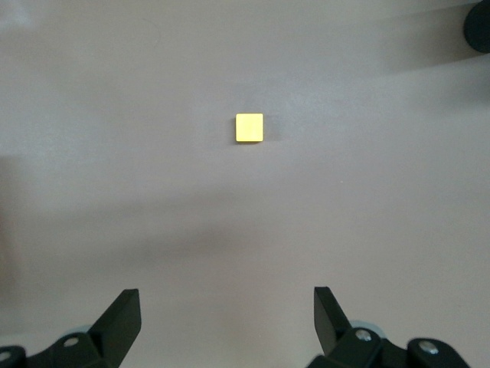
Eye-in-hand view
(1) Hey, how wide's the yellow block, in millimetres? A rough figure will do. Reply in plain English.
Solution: The real-world width of the yellow block is close to 50 millimeters.
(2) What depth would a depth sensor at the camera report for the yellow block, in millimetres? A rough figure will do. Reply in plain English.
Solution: Looking through the camera, the yellow block is about 555 millimeters away.
